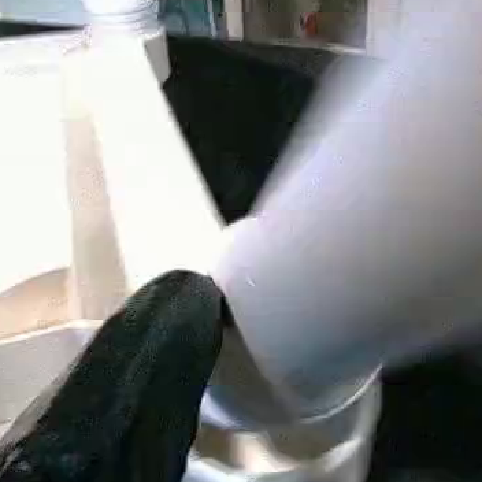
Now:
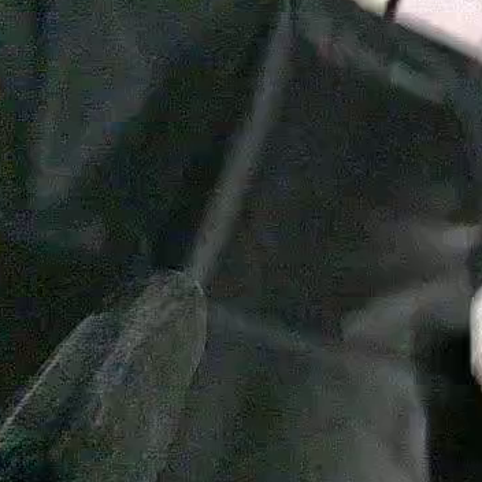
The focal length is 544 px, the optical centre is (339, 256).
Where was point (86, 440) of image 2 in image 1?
on the gripper
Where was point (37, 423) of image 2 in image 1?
on the gripper
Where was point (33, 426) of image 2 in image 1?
on the gripper
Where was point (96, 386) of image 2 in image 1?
on the gripper
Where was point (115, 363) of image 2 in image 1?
on the gripper
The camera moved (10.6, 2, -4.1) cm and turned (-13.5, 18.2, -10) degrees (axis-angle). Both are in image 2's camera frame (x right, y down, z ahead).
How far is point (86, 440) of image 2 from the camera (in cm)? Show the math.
Match in image 1: it moves with the camera, so can't triangulate
Estimated depth ≈ 6.0 cm
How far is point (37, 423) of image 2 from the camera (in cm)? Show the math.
Match in image 1: it moves with the camera, so can't triangulate
Estimated depth ≈ 5.8 cm
